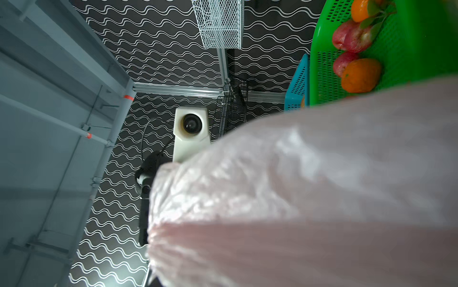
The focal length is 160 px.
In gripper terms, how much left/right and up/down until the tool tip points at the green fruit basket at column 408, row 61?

right: 31.7 centimeters and up: 7.5 centimeters

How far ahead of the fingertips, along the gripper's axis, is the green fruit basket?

approximately 22.9 centimeters

